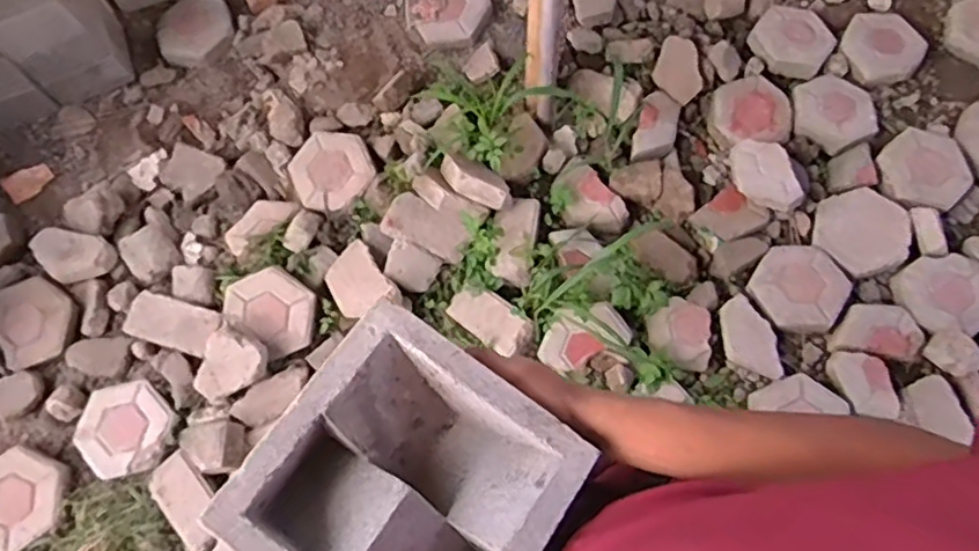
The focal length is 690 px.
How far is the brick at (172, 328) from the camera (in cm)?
161.7
